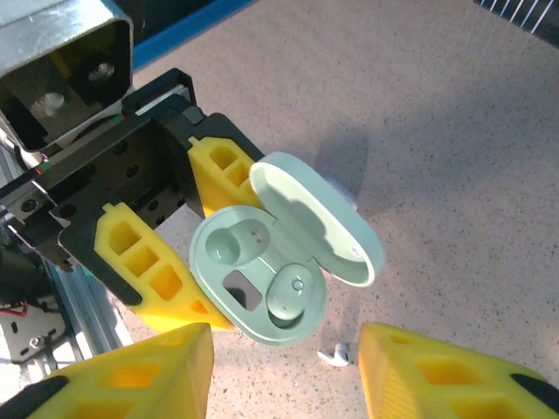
Prompt: As seen in the picture, which way should the gripper move horizontally to close the gap between itself and the white earbud at (336, 355)?
Response: right

Prompt: Depth check: is the white earbud at (336, 355) closer to or farther from the camera than the seated earbud at (293, 292) is? Answer closer or farther.
Response: farther

Prompt: If the robot picked up the seated earbud at (293, 292) and carried it over to the white earbud at (336, 355), would it move up or down in the image?
Response: down

Prompt: the move from the seated earbud at (293, 292) to the open case at (262, 279) in camera left/right, up/down, forward/back?
Response: left by 1.1 centimetres, then up by 0.5 centimetres, then forward by 0.2 centimetres

